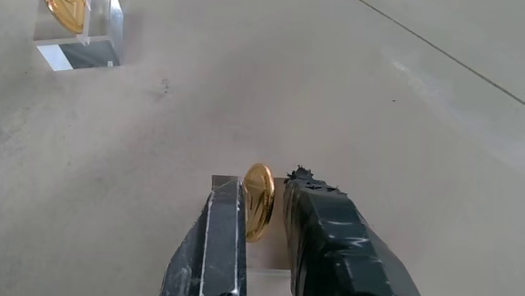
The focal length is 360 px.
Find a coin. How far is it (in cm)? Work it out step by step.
Pixel: (258, 199)
Endpoints: (257, 163), (261, 237)
Size in pixels = √((261 − 257)² + (237 − 163)²) = 74 px
True size ≈ 2.1 cm
Depth = focal length × true size / size in pixels = 360 × 2.1 / 74 = 10.2 cm
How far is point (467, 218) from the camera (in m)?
0.134
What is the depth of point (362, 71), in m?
0.166
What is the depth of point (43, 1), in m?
0.164
